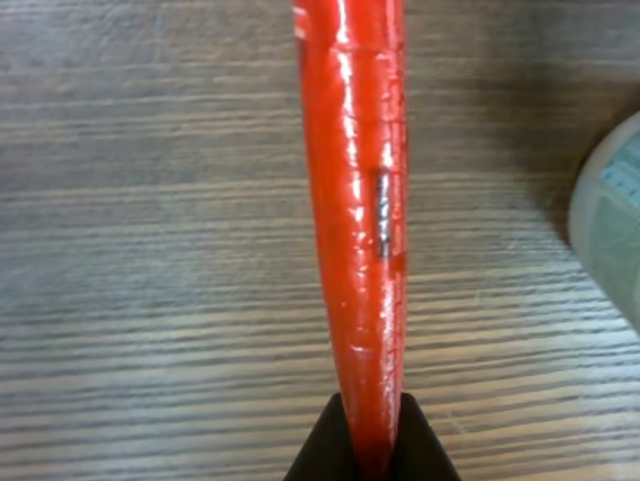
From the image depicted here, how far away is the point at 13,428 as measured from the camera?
0.665 feet

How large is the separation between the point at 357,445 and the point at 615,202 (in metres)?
0.095

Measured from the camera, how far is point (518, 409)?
0.193 m

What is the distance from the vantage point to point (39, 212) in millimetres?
160

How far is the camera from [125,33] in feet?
0.445

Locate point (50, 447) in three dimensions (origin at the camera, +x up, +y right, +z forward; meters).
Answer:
(-0.079, -0.102, 0.207)

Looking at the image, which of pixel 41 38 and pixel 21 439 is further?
pixel 21 439

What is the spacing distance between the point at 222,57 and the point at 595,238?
11.2cm

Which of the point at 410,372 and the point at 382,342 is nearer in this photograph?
the point at 382,342

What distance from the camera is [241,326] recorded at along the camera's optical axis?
0.178 metres

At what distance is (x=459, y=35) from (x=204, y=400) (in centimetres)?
15.2

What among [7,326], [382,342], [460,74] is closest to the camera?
[382,342]

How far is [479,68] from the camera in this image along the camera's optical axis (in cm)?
13.5

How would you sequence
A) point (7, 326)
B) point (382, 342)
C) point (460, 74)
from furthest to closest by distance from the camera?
point (7, 326)
point (460, 74)
point (382, 342)

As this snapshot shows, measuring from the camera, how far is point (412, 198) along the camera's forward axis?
0.154 m

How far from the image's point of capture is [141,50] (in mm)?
137

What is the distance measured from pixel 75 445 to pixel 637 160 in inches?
8.58

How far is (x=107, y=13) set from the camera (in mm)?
134

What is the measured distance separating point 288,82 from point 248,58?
1.2 cm

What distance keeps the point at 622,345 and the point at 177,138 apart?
0.555 feet

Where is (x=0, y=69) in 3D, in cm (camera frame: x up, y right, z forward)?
(4.5, -8.3, 14.1)

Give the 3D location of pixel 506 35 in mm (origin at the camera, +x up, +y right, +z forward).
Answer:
(55, 50, 130)

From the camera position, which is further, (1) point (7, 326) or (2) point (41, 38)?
(1) point (7, 326)
